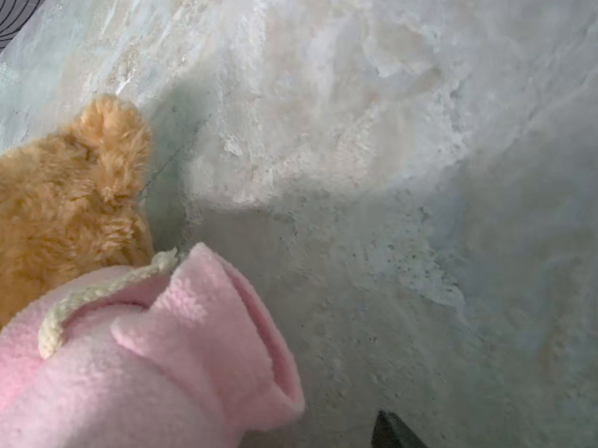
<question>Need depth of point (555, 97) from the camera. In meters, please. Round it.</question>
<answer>0.12 m</answer>
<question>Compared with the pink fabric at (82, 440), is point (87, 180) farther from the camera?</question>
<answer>yes</answer>
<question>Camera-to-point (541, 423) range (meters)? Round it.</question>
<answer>0.11 m</answer>
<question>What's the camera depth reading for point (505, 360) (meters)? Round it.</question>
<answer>0.11 m</answer>
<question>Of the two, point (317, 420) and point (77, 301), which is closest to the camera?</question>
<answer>point (77, 301)</answer>
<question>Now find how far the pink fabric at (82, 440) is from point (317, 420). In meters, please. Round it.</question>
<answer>0.09 m</answer>
